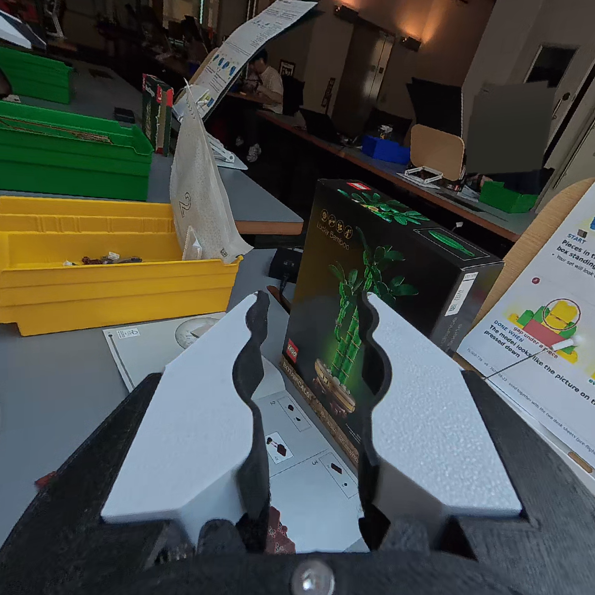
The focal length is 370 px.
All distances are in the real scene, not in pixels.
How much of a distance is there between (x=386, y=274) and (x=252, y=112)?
13.688ft

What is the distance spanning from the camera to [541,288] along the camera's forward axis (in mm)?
346

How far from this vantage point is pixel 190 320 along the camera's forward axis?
1.866 ft

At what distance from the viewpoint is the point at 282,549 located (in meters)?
0.31

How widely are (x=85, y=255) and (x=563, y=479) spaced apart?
0.71 metres

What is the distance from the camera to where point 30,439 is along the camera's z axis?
1.175 ft

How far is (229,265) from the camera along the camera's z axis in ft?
1.82

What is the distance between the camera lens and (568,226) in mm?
342

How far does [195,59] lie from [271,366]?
18.675ft

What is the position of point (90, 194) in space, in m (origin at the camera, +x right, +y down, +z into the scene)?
(-0.381, -0.187, 0.727)

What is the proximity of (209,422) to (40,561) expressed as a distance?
34 mm

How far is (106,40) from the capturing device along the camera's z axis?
5.34 metres

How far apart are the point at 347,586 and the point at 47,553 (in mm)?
46

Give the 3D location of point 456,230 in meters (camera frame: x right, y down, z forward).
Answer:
(0.774, -0.315, 1.771)

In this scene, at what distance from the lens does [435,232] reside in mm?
317

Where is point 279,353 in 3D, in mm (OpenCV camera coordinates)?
(-25, 86, 548)

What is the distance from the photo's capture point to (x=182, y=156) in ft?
2.02
